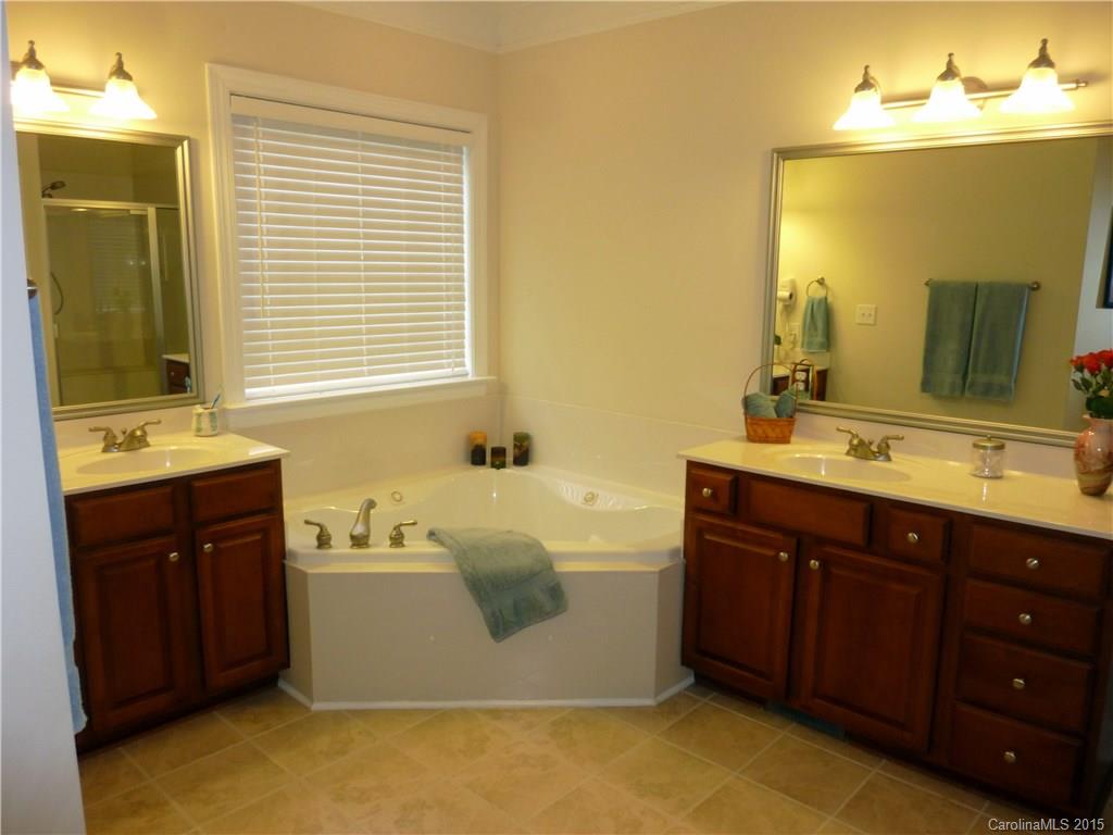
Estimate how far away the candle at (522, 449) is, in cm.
402.3
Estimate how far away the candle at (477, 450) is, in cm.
401.5
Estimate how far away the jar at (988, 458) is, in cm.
249.8
